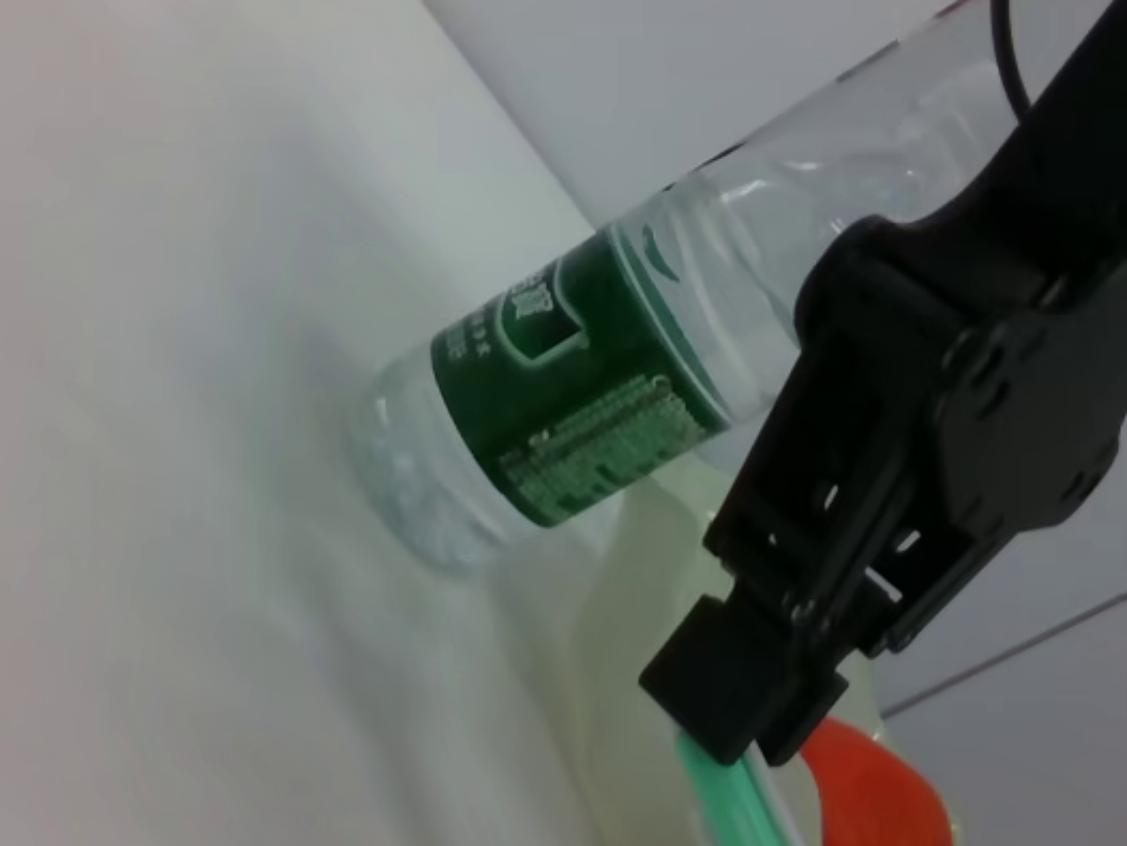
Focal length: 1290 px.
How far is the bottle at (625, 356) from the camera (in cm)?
29.7
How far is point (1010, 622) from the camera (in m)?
0.59
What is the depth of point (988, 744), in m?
0.57
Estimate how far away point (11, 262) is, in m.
0.23
